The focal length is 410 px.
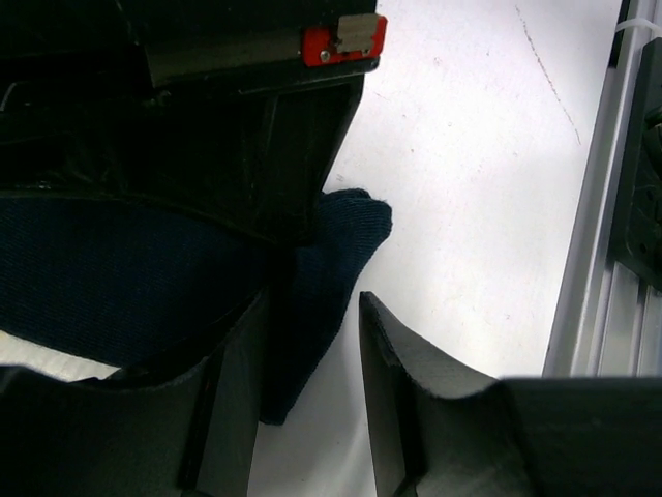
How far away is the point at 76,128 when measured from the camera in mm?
70

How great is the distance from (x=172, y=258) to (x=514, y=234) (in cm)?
17.2

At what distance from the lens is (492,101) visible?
0.773ft

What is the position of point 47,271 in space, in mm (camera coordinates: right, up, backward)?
(-90, -7, -128)

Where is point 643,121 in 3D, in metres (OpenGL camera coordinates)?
(0.212, 0.087, -0.270)

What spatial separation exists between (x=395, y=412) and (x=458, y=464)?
0.02 metres

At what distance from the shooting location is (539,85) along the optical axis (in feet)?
0.84

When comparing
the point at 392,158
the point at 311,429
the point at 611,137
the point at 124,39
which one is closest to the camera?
the point at 124,39

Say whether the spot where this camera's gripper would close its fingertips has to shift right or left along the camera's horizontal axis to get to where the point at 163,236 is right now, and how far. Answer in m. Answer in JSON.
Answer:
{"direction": "left", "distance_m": 0.054}

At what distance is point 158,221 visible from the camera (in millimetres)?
147

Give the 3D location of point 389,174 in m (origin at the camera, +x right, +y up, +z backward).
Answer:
(0.029, 0.037, -0.194)

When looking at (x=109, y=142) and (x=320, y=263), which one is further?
(x=320, y=263)

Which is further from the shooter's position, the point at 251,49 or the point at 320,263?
the point at 320,263

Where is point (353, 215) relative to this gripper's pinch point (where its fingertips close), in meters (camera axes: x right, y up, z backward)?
(0.016, 0.032, -0.017)

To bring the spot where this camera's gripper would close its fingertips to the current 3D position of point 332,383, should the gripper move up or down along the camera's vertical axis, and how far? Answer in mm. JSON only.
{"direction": "down", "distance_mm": 35}

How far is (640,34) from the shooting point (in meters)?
0.31

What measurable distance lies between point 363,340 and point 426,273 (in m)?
0.07

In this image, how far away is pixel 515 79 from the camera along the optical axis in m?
0.25

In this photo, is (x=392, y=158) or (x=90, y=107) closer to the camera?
(x=90, y=107)

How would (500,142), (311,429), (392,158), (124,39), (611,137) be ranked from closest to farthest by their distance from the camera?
(124,39) → (311,429) → (392,158) → (500,142) → (611,137)

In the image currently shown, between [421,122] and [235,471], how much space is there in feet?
0.59

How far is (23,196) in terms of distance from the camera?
0.253 ft

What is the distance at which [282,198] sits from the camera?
12.6 cm

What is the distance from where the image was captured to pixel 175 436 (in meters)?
0.06

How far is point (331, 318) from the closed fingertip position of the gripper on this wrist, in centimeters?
1.6

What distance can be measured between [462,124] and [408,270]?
9.4 cm

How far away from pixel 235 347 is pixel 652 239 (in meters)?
0.27
